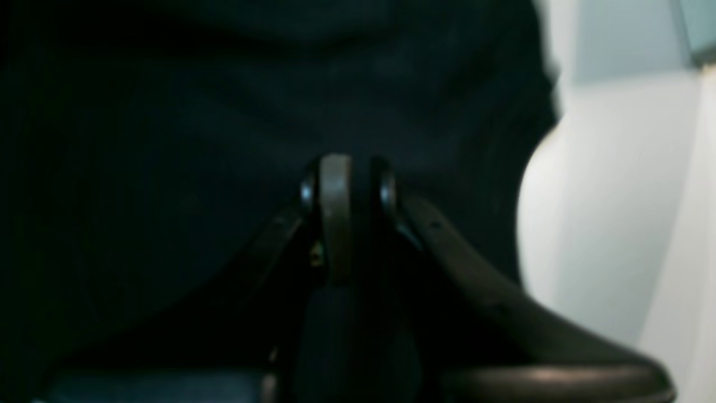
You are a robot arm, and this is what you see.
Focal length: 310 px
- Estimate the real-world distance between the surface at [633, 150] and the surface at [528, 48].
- 101 mm.
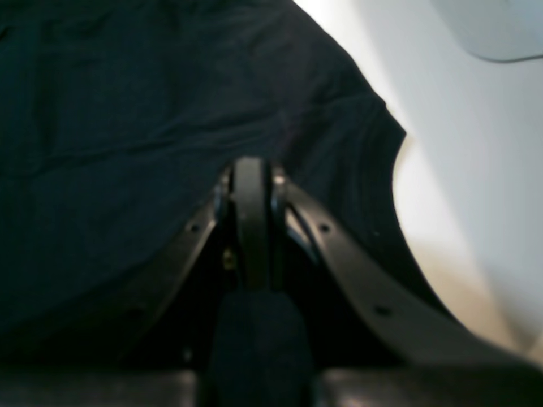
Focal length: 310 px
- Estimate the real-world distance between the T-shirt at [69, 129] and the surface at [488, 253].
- 288 mm.
